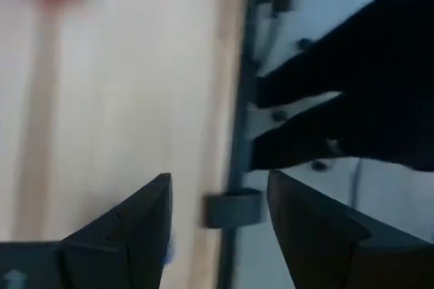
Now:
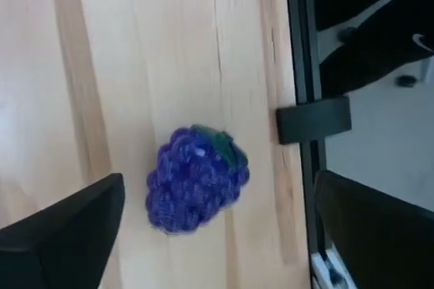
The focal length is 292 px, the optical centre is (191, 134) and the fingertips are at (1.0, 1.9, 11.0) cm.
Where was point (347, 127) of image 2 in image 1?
[256, 221]
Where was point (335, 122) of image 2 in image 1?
[250, 215]
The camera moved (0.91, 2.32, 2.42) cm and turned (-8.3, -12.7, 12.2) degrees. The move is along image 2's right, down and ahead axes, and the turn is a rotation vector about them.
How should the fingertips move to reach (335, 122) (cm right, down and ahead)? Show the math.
In image 1: (250, 215)
Lens distortion: small
Corrected for the turn = (250, 215) rotated by (8.3, 12.7, -12.2) degrees = (331, 154)
Disparity in y = 154 - 122 = 32 px
Pixels from centre = 154 - 134 = 20 px
Depth = (focal length * move down - pixels from centre * move ahead) / disparity = (292 * 2.32 - 20 * 2.42) / 32 = (677.44 - 48.4) / 32 = 629.04 / 32 = 19.7 cm
Right of the camera = (x - centre x) * depth / focal length = (335 - 191) * 19.7 / 292 = 9.7 cm
Down from the camera = (y - centre y) * depth / focal length = (122 - 134) * 19.7 / 292 = -0.8 cm
From the fingertips = (right, down, depth) - fingertips = (9.7, -0.8, 19.7) - (1.0, 1.9, 11.0) = (8.7, -2.7, 8.7) cm
Between the fingers? no
